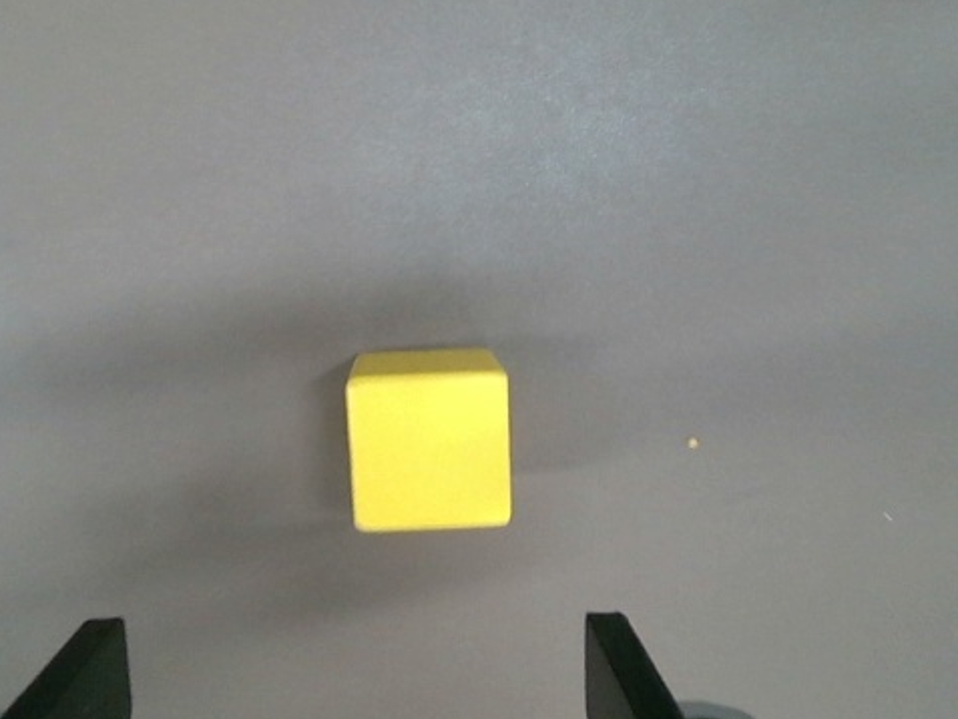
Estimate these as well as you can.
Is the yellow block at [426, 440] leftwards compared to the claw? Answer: No.
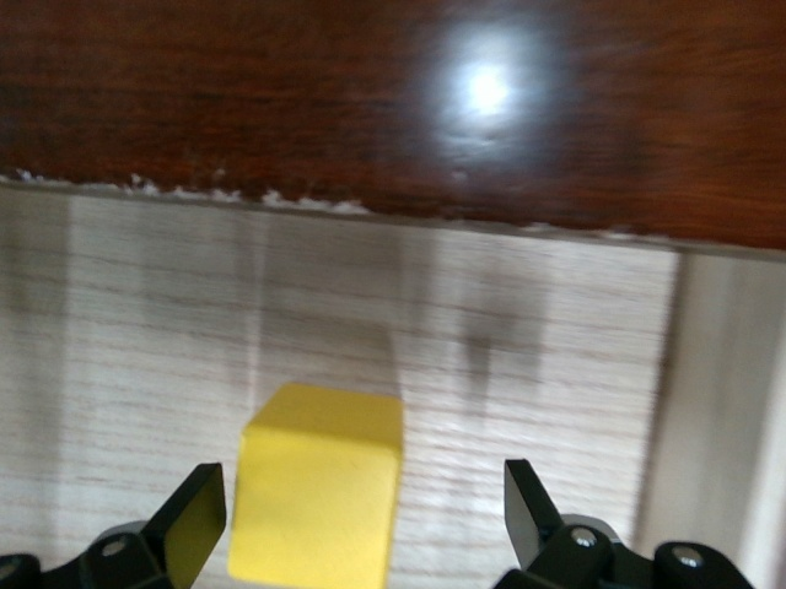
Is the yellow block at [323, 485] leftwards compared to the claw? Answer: Yes.
